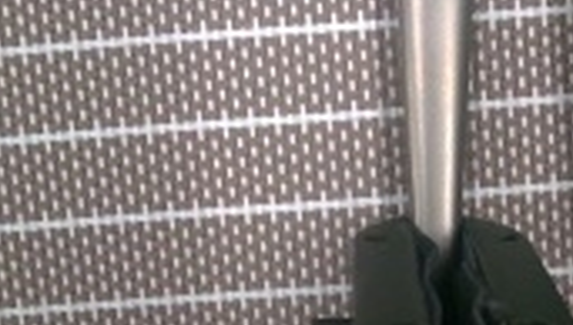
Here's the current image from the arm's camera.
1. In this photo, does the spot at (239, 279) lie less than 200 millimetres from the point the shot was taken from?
yes
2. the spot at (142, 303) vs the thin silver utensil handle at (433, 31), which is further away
Looking at the spot at (142, 303) and the thin silver utensil handle at (433, 31), the one further back is the spot at (142, 303).
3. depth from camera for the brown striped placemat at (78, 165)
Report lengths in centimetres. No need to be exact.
Looking through the camera, the brown striped placemat at (78, 165) is about 11 centimetres away.
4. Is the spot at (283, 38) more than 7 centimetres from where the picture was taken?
yes
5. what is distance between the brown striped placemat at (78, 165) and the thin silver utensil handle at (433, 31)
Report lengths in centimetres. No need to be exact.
The direct distance between the brown striped placemat at (78, 165) and the thin silver utensil handle at (433, 31) works out to 6 centimetres.
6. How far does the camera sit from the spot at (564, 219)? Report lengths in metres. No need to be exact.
Looking through the camera, the spot at (564, 219) is about 0.11 metres away.
